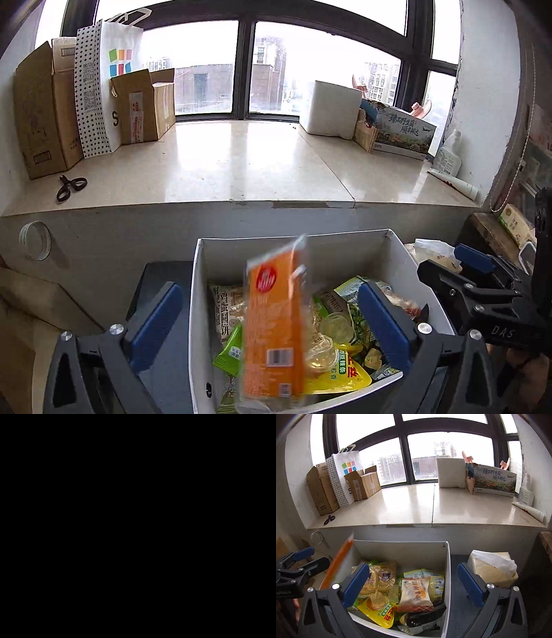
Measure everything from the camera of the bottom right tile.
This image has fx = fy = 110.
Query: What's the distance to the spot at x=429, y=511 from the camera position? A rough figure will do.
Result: The image puts the spot at x=429, y=511 at a depth of 0.35 metres.
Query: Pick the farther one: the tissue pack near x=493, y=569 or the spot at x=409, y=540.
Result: Of the tissue pack near x=493, y=569 and the spot at x=409, y=540, the more remote from the camera is the spot at x=409, y=540.
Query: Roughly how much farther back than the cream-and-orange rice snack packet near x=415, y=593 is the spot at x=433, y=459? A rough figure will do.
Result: Measured from the camera, the spot at x=433, y=459 sits behind the cream-and-orange rice snack packet near x=415, y=593 by 0.46 metres.
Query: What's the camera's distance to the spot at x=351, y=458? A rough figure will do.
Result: Measured from the camera, the spot at x=351, y=458 is 0.55 metres away.
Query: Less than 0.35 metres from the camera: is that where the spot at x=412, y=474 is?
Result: no
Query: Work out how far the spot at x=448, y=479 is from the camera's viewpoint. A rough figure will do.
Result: The scene depth at the spot at x=448, y=479 is 0.52 metres.
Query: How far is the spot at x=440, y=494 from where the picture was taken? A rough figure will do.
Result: From where the picture was taken, the spot at x=440, y=494 is about 0.48 metres away.
